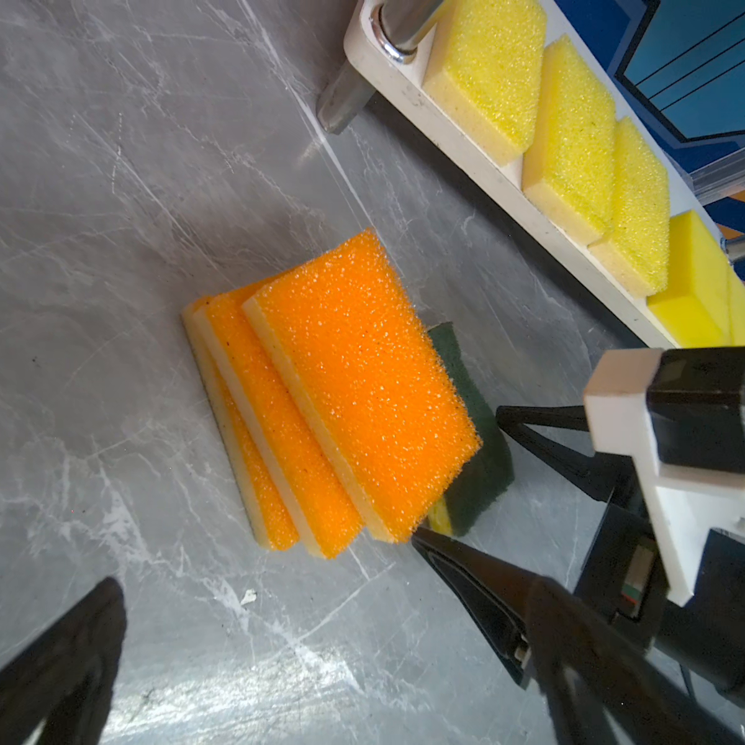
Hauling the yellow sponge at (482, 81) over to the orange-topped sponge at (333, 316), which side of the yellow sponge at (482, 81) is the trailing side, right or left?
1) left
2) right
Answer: 2) right
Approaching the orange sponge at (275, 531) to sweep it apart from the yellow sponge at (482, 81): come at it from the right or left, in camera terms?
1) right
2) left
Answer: 1) right
